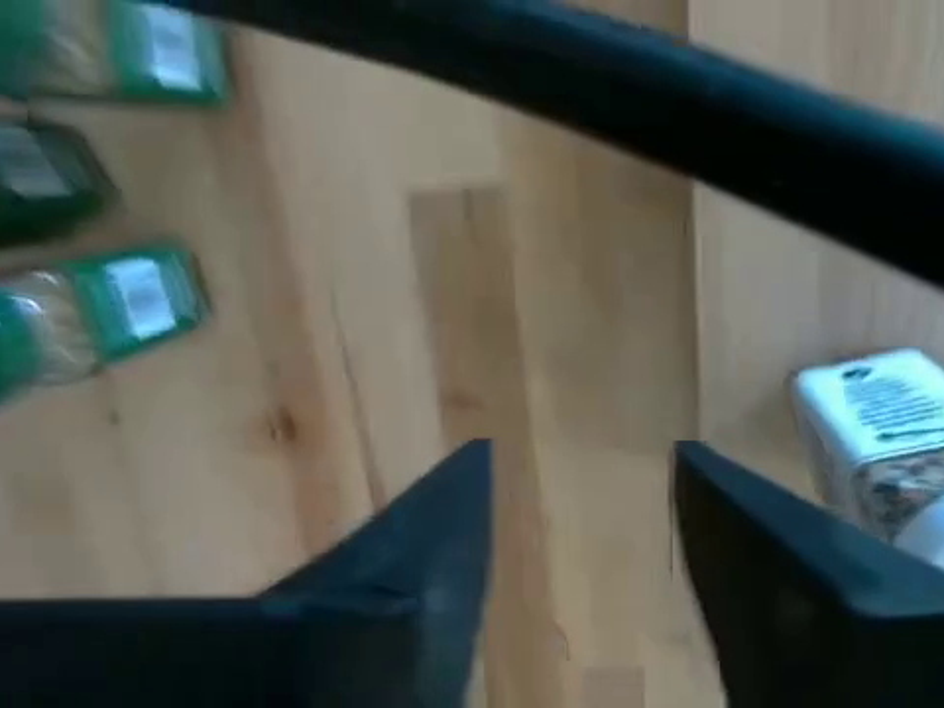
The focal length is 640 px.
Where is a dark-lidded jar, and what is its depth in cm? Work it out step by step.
Pixel: (14, 333)
Edges: (34, 270), (55, 382)
Size in the image = √((55 − 34)² + (382 − 270)²) = 114 px
True size ≈ 4.0 cm
Distance = focal length × true size / size in the image = 640 × 4.0 / 114 = 22.5 cm
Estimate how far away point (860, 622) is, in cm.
5.5
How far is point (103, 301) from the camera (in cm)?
24.3
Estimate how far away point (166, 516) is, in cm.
34.9
